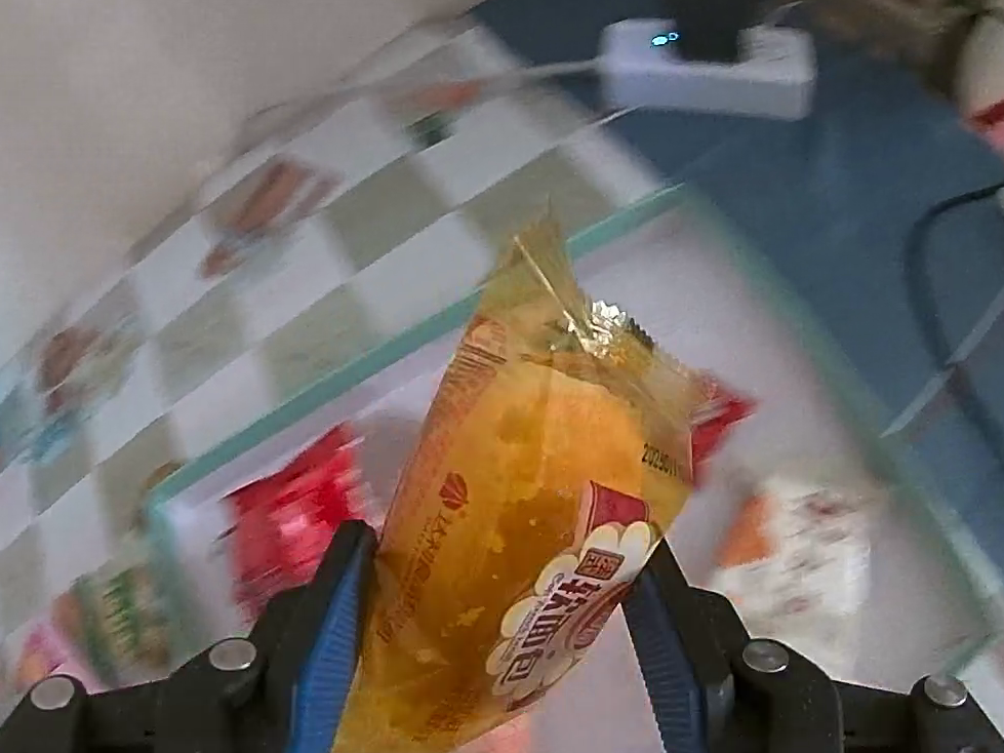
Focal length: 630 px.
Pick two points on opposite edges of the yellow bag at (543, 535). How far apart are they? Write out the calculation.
Physical size ≈ 4.1 cm
Edges: (403, 473), (634, 576)
Size in pixels = sqrt((634 - 403)^2 + (576 - 473)^2) = 253 px
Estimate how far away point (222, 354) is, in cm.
32.5
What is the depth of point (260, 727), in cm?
6.5
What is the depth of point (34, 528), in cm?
31.5
